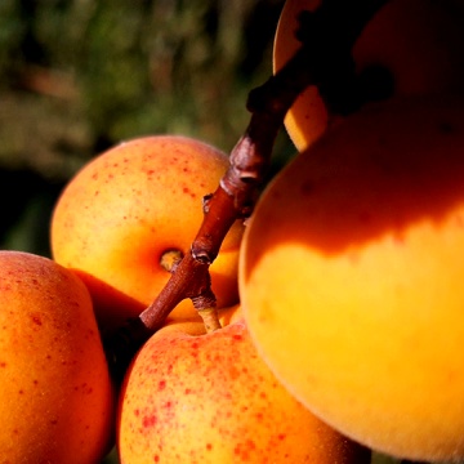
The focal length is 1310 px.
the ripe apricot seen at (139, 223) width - 5 centimeters
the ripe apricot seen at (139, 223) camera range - 30 centimeters
